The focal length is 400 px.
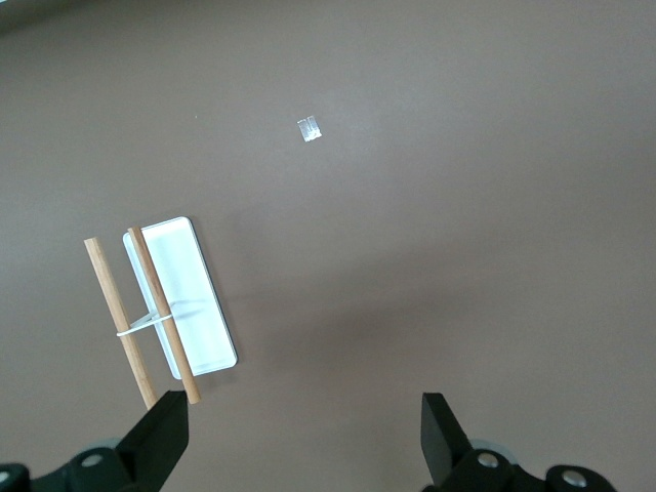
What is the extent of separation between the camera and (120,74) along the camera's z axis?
55.6cm

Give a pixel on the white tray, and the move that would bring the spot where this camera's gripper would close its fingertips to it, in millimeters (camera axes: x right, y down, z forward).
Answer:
(181, 298), offset (-214, 10, 432)

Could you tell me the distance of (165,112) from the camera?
56.1 centimetres

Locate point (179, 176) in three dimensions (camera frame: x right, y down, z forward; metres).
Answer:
(-0.219, -0.107, 0.574)

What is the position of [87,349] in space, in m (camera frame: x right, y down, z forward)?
(-0.387, 0.156, 0.625)

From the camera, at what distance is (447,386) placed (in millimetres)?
602

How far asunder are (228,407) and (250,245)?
10.39 inches

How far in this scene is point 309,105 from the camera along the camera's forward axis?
1.799 feet

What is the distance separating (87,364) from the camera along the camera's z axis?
0.63 m

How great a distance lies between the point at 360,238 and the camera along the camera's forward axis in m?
0.57

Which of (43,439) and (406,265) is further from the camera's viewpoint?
(43,439)

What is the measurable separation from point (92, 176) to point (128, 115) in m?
0.11

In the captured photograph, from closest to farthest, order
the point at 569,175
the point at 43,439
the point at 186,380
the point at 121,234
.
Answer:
the point at 186,380 < the point at 569,175 < the point at 121,234 < the point at 43,439

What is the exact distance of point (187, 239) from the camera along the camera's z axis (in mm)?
581

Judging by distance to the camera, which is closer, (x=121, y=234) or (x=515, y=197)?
(x=515, y=197)

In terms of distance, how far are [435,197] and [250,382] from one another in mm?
396

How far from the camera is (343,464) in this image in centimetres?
63.2

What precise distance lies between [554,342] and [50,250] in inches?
30.35
